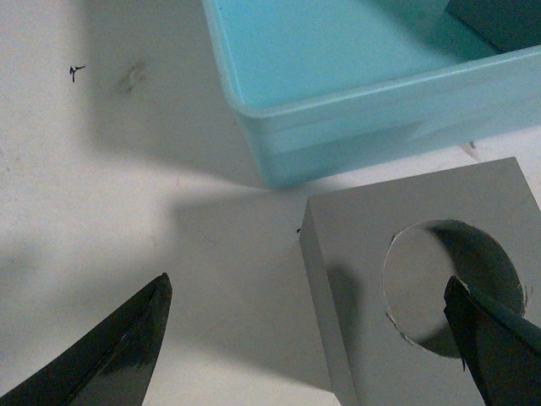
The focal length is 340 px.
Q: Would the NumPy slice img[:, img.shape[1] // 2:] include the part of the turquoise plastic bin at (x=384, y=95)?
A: yes
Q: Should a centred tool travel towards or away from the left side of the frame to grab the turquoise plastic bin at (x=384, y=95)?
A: away from
